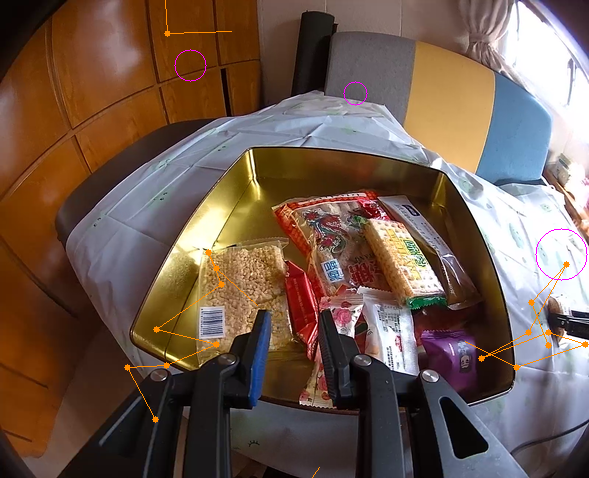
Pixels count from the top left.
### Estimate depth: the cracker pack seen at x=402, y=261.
About 166 mm

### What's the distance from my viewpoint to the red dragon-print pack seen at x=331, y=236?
About 209 mm

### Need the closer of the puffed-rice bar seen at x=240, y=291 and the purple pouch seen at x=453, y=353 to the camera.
The purple pouch

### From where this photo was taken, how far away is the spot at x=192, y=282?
About 201 mm

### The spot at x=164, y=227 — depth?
About 264 mm

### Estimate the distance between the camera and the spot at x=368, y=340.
About 140 mm

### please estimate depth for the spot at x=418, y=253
About 181 mm

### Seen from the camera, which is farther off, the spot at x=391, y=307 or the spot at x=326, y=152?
The spot at x=326, y=152

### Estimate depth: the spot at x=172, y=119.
About 708 mm

